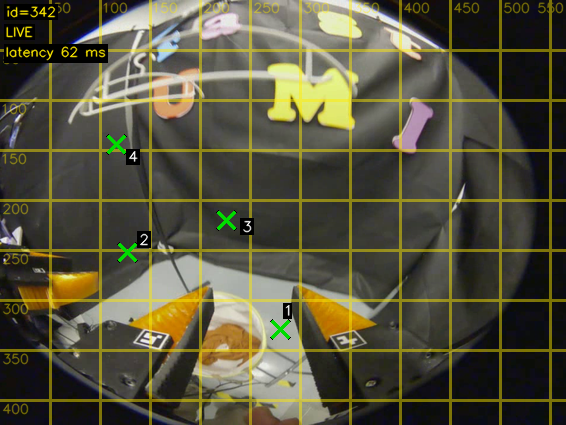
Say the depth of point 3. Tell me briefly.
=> 1.062 m.
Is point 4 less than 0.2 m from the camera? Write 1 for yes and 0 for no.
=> 0
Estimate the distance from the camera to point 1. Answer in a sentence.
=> Point 1 sits about 0.930 m away.
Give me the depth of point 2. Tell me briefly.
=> 0.983 m or so.
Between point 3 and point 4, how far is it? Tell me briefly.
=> About 0.797 m.
